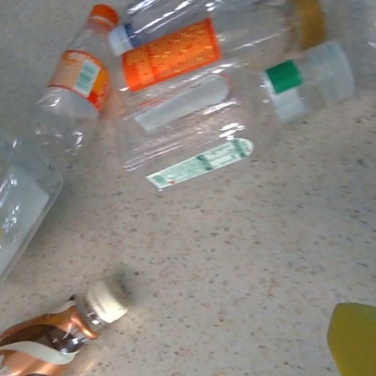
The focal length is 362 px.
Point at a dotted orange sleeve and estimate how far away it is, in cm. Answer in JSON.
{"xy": [170, 53], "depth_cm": 27.1}
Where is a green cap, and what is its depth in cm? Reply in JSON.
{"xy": [282, 76], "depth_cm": 23.6}
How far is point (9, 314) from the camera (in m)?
0.34
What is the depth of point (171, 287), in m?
0.27
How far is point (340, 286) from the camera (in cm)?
22.1
